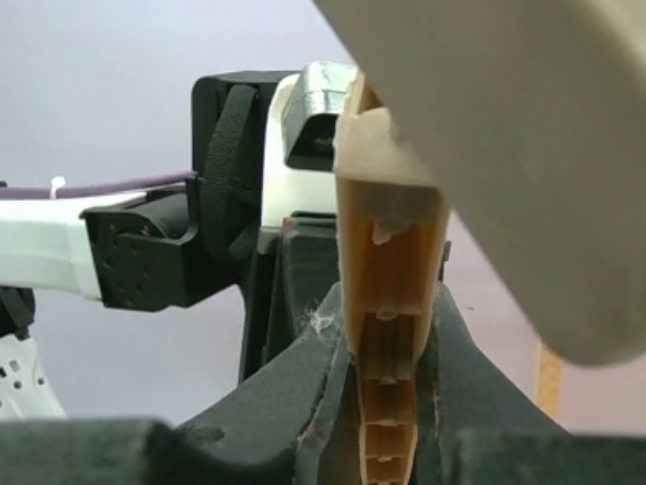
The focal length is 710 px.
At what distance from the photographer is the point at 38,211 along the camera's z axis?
0.437 m

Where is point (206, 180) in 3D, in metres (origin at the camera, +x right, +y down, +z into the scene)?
(-0.056, -0.031, 0.361)

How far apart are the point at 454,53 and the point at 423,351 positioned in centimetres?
5.3

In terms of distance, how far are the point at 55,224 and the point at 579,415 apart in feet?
2.175

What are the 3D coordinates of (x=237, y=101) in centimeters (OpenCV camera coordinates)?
(-3.8, -6.6, 33.5)

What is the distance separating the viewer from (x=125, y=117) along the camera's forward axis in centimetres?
74.5

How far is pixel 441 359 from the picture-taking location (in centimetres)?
9.8

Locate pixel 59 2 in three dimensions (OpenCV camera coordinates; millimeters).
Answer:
(-252, -234, 715)

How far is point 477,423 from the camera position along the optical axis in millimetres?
78

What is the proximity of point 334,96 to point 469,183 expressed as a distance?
19.3 cm

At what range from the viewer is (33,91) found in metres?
0.744

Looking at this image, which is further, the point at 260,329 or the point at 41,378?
the point at 41,378

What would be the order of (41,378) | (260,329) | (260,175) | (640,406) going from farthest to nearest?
(640,406) → (41,378) → (260,175) → (260,329)

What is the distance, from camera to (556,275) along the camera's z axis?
6.0cm

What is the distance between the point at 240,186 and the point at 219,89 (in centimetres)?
4.8

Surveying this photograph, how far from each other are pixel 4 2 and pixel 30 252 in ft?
1.265

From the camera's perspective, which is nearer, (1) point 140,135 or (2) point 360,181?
(2) point 360,181

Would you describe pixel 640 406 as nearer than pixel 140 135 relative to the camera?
No

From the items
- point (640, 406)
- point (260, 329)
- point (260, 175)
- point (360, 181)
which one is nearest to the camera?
point (360, 181)

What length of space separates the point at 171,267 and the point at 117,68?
1.391ft

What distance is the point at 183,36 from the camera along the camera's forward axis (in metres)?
0.715

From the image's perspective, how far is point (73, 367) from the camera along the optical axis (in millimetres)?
866

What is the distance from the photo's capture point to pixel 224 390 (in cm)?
86.2
